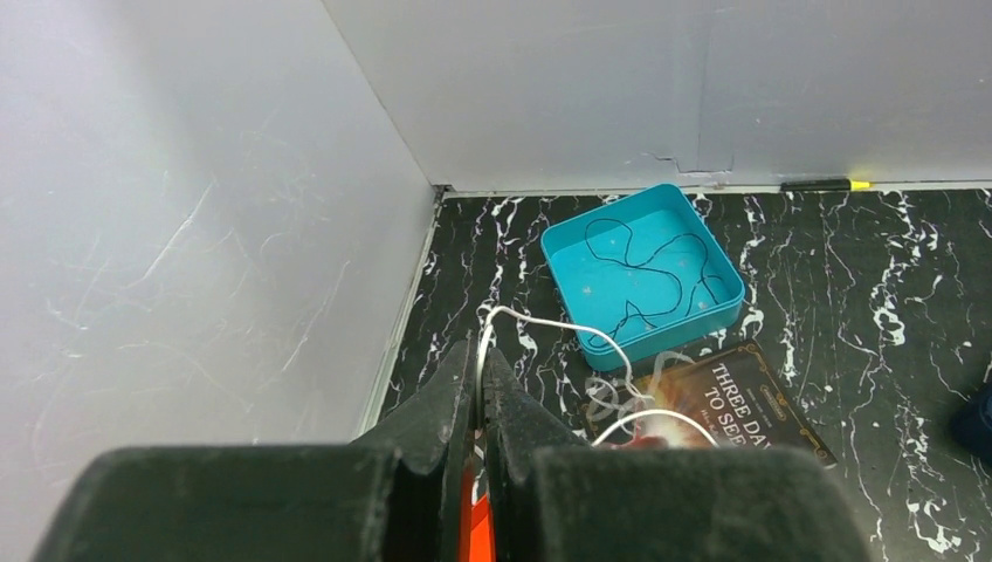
Question: Teleop here, how wide is the teal bin near (646, 275) so I can set the jaws? Tell me briefly.
Answer: The teal bin near (646, 275) measures 195 mm across.

Question: Which is nearest the camera out of the book near (721, 389) and the teal bin near (646, 275)? Use a full sentence.
Answer: Between the book near (721, 389) and the teal bin near (646, 275), the lens is nearest to the book.

Question: What distance separates the book near (721, 389) from the teal bin near (646, 275)? Use a full sentence.
Answer: The teal bin near (646, 275) lies at a distance from the book near (721, 389) of about 164 mm.

